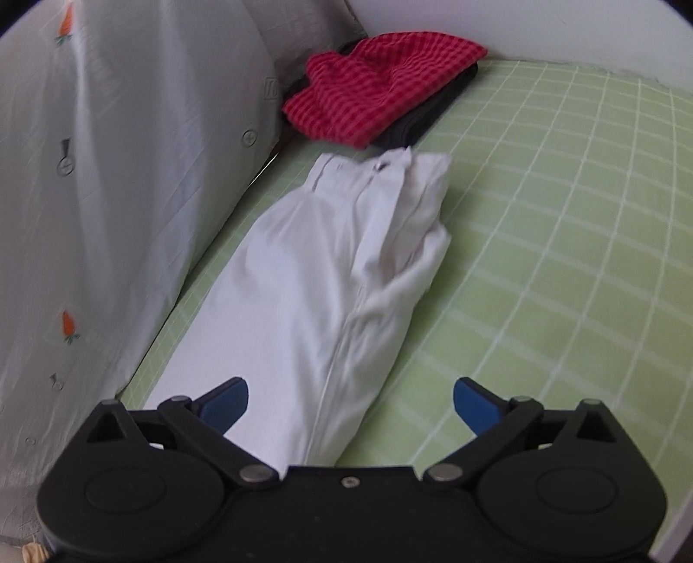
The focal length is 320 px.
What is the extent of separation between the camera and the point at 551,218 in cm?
21.6

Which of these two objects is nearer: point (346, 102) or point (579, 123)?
point (579, 123)

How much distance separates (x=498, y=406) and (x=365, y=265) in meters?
0.154

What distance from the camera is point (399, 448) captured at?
20.1cm

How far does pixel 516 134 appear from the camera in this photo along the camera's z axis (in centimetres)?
27.1

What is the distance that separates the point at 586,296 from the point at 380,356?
0.498 feet

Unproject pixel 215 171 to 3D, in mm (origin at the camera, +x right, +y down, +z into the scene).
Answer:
(-214, -199, 432)

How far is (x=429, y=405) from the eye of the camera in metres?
0.206

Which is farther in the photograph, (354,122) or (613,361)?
(354,122)

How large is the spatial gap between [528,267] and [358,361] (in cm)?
14.1

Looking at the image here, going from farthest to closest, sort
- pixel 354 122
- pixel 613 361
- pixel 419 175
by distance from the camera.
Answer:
pixel 354 122 → pixel 419 175 → pixel 613 361

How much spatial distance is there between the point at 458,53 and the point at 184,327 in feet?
1.832

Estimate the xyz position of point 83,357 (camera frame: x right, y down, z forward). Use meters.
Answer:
(-0.475, 0.098, 0.407)

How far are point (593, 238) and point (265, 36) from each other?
51.2 cm

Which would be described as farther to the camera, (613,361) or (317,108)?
(317,108)

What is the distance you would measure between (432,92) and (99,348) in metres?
0.643

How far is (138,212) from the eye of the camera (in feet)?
1.248

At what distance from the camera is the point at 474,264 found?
0.236 metres

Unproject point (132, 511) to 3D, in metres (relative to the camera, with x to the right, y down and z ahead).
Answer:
(-0.039, 0.037, 0.037)

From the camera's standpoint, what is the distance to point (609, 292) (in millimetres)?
168

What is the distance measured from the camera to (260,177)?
530 mm

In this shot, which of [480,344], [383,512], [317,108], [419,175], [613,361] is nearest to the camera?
[383,512]

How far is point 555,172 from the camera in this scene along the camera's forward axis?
230 mm
